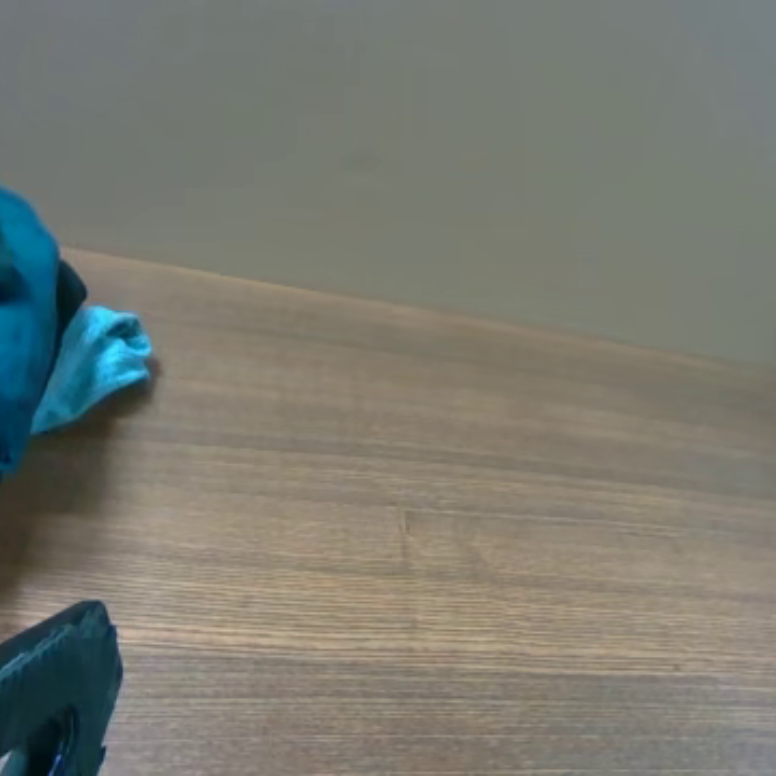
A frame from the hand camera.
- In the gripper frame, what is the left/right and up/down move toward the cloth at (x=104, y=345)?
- Left by 20.2 cm / down by 7.8 cm.
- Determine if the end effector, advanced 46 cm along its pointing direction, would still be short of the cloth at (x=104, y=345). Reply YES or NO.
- NO.
